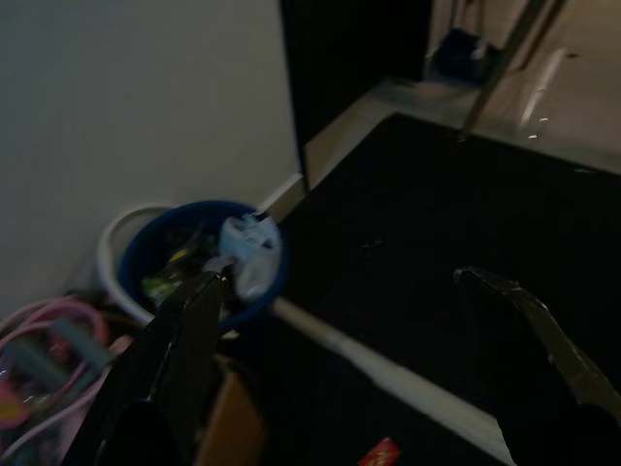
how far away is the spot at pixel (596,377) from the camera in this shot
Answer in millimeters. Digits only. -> 69
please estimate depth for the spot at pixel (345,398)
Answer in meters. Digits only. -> 0.833
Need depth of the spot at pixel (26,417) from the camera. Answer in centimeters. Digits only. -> 51.3
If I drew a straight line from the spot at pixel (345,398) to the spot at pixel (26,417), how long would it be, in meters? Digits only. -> 0.553
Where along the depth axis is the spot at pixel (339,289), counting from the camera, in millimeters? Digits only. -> 1009
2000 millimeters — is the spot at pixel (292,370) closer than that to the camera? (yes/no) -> Yes
